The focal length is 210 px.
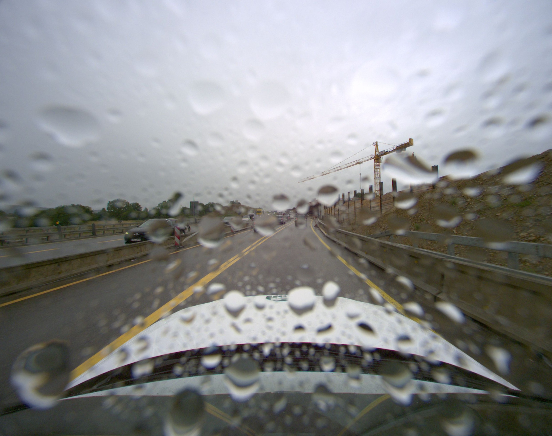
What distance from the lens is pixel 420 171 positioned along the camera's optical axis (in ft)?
142

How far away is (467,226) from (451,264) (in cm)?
711

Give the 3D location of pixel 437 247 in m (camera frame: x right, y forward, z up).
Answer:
(6.57, 8.57, -1.24)

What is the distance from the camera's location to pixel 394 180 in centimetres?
2578

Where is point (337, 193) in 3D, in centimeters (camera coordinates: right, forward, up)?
(591, 2128, 234)

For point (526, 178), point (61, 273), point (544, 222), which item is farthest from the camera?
point (526, 178)

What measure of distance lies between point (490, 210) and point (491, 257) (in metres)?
3.34

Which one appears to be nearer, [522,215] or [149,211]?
[522,215]

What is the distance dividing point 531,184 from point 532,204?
2028 millimetres

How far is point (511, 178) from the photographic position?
9600mm

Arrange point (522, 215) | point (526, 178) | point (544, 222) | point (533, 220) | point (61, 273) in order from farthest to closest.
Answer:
point (526, 178) > point (522, 215) > point (533, 220) > point (544, 222) > point (61, 273)

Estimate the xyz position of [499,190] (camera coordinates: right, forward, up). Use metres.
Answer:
(10.03, 9.44, 1.18)

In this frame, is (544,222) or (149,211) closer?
(544,222)

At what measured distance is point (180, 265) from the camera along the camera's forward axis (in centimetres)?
1075

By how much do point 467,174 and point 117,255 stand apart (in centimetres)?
2311

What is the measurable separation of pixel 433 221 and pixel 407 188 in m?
14.4

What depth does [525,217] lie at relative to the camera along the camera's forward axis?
23.0ft

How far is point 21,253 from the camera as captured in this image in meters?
9.98

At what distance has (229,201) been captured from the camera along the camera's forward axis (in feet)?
66.2

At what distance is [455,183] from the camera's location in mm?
13968

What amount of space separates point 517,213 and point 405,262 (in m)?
6.10

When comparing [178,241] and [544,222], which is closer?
[544,222]

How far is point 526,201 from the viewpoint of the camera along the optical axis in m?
7.68
